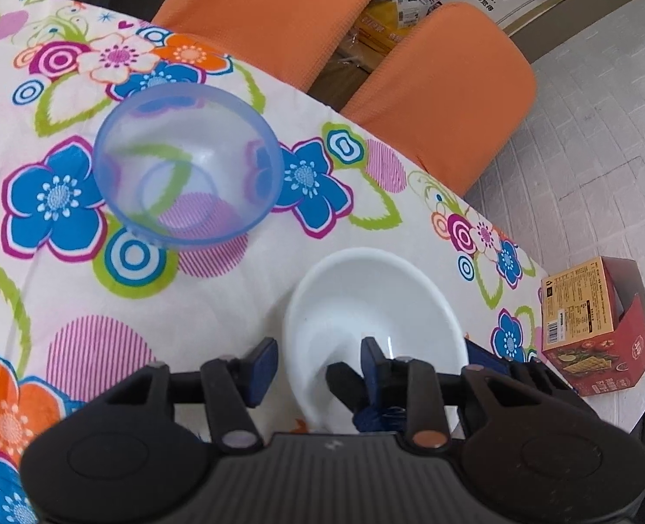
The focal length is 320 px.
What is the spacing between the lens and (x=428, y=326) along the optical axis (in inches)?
7.17

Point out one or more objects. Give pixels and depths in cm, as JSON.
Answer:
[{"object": "floral counter", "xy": [87, 316], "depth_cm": 12.9}]

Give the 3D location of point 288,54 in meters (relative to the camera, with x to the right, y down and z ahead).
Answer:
(-0.072, -0.408, 0.542)

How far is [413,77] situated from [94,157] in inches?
26.04

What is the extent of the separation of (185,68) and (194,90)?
0.277 feet

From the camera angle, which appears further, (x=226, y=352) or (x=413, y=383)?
(x=226, y=352)

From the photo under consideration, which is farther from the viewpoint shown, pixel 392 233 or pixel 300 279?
pixel 392 233

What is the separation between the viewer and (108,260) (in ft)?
0.47

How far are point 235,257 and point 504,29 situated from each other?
1222mm

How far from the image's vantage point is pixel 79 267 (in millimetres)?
134

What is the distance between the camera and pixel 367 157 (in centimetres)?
28.2

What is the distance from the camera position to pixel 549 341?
1.141ft

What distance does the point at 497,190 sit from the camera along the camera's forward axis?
84.2 centimetres

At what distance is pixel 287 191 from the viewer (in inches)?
8.70

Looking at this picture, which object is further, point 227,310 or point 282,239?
point 282,239

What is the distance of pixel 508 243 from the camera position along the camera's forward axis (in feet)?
1.27

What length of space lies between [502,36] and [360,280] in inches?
28.36

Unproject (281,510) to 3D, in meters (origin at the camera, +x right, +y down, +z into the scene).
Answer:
(-0.007, 0.040, 0.041)
